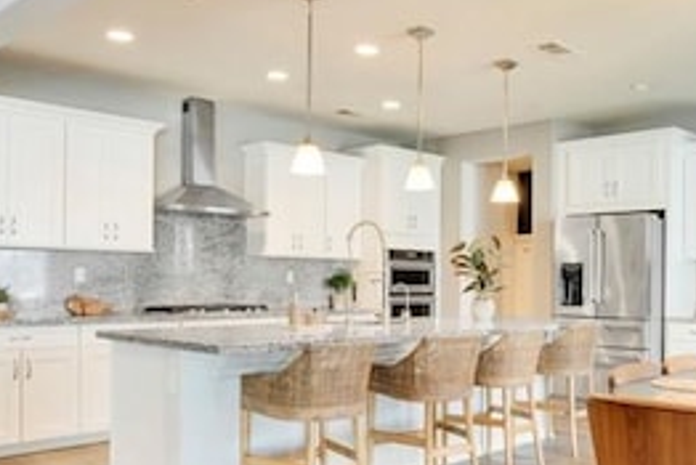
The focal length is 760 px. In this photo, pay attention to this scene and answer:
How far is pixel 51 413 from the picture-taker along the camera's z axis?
17.9ft

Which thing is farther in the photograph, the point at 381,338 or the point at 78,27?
the point at 78,27

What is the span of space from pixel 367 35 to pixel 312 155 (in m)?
1.02

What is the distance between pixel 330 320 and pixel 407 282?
2877mm

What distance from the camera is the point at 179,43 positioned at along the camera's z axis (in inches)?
208

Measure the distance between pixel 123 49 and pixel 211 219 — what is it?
198cm

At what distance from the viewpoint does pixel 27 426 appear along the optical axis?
5.33 m

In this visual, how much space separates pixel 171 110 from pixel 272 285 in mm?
1831

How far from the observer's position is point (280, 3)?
4397 millimetres

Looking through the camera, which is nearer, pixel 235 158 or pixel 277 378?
pixel 277 378

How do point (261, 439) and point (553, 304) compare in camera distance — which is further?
point (553, 304)

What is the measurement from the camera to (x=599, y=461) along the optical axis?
247 cm

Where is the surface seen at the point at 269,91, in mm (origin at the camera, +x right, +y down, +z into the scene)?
(-621, -1167, 6625)

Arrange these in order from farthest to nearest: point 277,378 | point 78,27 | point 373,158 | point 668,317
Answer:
point 373,158
point 668,317
point 78,27
point 277,378

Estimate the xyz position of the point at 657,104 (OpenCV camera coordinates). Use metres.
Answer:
(2.78, -1.13, 6.59)

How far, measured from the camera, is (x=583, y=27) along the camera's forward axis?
458 cm

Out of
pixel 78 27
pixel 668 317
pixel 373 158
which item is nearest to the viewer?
pixel 78 27

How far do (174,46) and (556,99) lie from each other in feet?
10.3

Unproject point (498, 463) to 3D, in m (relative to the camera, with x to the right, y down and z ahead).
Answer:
(0.99, 1.52, 4.80)

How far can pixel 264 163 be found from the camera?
702 centimetres

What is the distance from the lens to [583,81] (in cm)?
582

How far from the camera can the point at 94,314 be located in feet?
19.4

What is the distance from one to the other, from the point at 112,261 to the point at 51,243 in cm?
80
